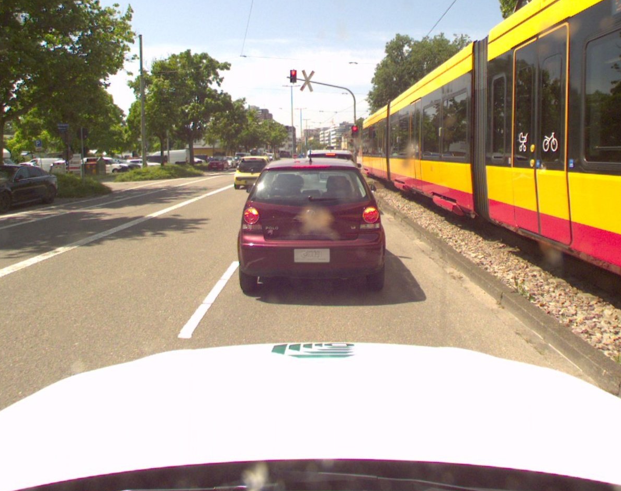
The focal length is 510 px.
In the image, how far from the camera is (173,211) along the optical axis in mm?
13603

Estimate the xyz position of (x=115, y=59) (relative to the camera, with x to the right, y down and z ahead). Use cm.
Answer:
(-926, -863, 2274)

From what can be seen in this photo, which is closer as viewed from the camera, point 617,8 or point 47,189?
point 617,8

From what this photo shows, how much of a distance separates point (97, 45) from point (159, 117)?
65.6ft

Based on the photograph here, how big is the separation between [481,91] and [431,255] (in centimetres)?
279

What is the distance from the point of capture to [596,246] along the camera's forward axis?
16.2 feet

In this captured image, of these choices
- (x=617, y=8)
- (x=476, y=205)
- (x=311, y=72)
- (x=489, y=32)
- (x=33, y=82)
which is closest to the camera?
(x=617, y=8)

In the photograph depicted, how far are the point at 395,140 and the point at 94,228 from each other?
33.8 ft

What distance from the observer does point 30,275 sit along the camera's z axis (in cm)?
660

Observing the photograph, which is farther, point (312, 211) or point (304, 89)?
point (304, 89)

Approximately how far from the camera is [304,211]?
5.27 m

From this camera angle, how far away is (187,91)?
1613 inches

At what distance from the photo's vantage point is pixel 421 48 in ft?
215

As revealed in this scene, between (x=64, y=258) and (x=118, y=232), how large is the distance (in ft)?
8.34

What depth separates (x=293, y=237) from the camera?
5.29 m

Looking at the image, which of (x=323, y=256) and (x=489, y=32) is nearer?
(x=323, y=256)

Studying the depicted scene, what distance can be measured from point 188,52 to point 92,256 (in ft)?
145

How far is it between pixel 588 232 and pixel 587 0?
2254 millimetres

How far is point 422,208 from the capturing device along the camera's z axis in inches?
546

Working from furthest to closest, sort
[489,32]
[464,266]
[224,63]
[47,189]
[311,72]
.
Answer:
[224,63] → [311,72] → [47,189] → [489,32] → [464,266]

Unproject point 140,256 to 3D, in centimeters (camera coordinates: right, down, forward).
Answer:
(-256, 14, 776)

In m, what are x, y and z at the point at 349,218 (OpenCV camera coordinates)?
(0.41, -0.30, 5.35)

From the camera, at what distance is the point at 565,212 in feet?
17.9
